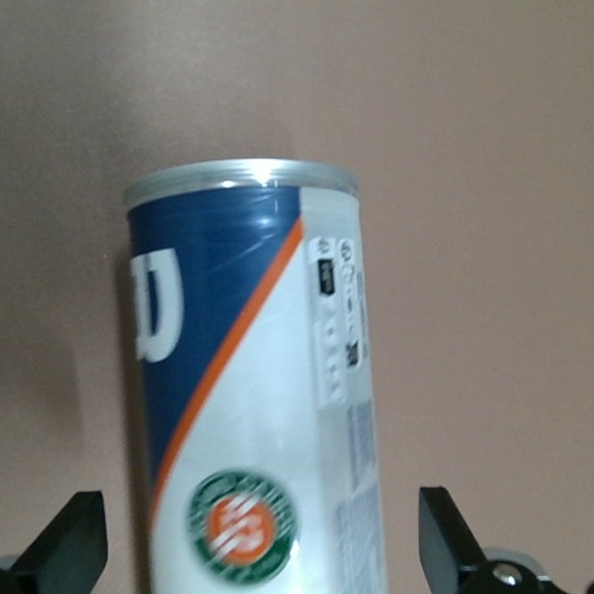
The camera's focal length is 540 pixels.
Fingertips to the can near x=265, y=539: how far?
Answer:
~0.02 m
